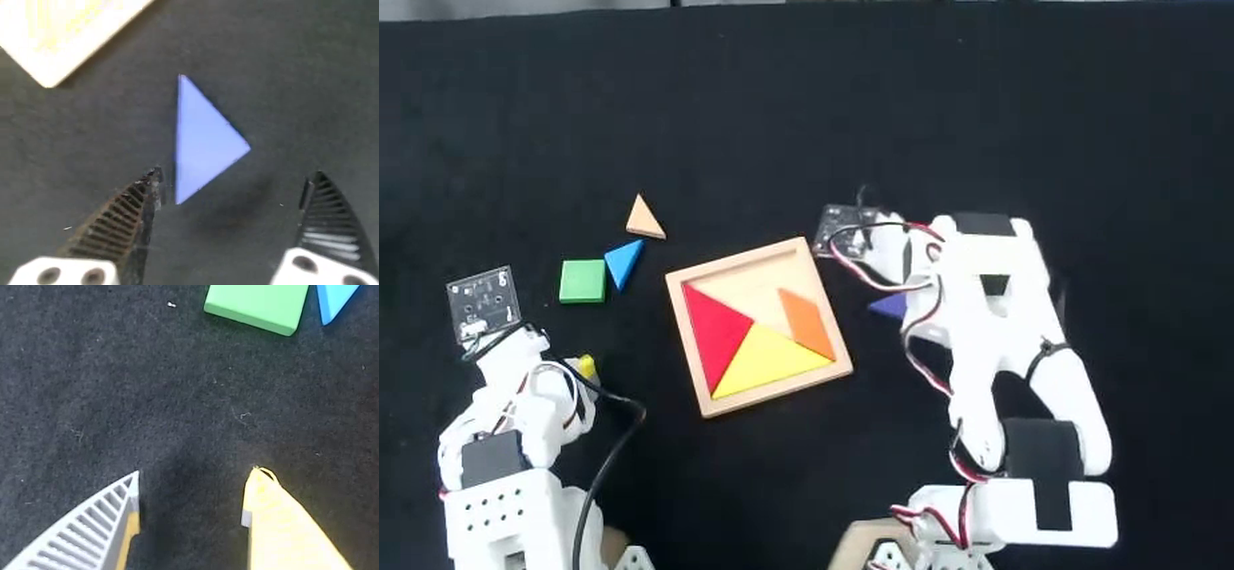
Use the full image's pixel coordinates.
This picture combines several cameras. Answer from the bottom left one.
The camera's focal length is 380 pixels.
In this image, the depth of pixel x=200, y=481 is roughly 6 in.
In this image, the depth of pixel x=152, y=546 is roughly 6 in.
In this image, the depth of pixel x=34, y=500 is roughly 6 in.
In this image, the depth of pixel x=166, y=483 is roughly 6 in.
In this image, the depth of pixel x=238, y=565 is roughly 6 in.
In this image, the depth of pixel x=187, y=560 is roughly 6 in.
